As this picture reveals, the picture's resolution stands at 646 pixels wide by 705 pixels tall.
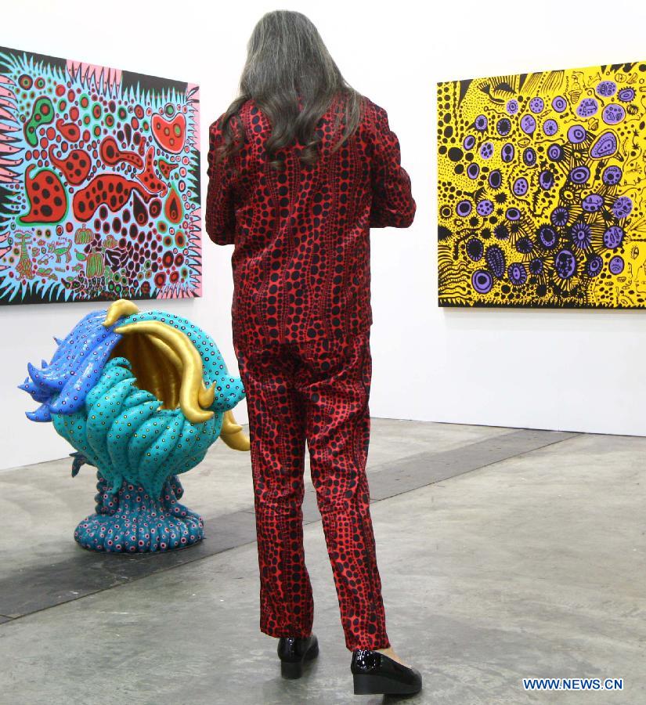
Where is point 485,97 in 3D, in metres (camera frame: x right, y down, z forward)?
(1.05, -1.64, 6.79)

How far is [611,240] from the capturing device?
6426 millimetres

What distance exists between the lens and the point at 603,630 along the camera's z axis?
9.61 ft

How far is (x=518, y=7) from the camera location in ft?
21.9

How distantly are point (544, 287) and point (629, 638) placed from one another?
4.01 meters

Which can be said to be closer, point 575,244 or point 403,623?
point 403,623

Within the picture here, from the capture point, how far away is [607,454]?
5.79 m

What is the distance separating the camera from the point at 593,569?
3527 mm

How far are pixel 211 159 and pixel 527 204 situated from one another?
4.45m

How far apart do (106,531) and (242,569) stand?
584mm

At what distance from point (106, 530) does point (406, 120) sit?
167 inches

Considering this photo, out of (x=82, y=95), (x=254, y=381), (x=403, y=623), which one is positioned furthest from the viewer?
(x=82, y=95)

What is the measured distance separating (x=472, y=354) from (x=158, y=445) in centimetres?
368

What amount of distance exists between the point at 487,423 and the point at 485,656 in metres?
4.30

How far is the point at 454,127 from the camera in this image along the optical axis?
6.94 m

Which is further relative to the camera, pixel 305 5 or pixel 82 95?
pixel 305 5

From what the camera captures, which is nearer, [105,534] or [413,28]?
[105,534]

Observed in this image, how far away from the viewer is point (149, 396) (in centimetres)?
375

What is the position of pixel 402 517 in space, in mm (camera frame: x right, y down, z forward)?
(329, 679, 4336)

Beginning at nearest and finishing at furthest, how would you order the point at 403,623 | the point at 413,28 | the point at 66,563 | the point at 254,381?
the point at 254,381, the point at 403,623, the point at 66,563, the point at 413,28

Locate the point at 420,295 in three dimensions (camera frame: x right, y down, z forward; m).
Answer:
(0.67, -0.39, 7.21)

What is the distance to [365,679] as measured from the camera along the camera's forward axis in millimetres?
2420

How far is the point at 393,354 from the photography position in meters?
7.33
